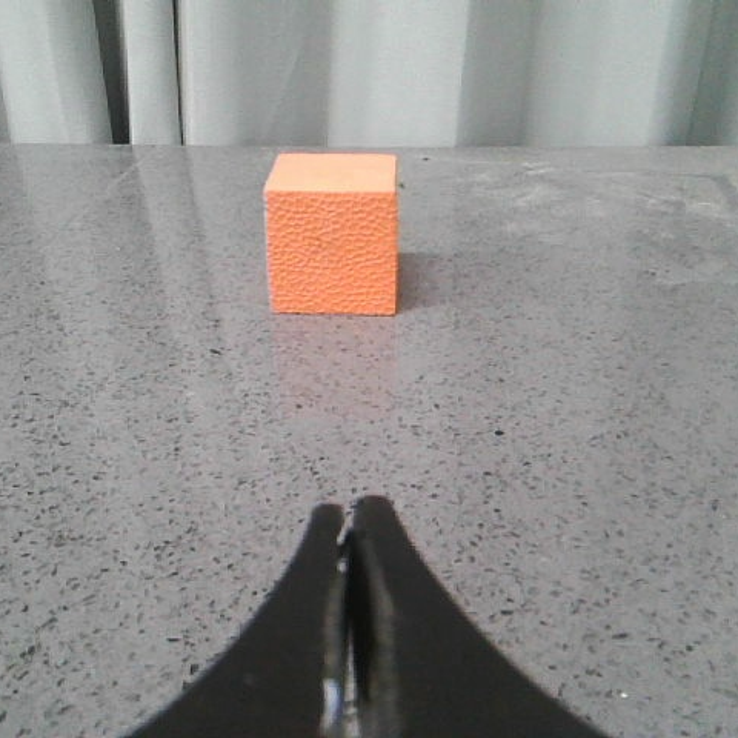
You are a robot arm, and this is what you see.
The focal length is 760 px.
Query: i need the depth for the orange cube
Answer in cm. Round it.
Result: Roughly 34 centimeters
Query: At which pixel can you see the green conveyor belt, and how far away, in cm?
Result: Not visible
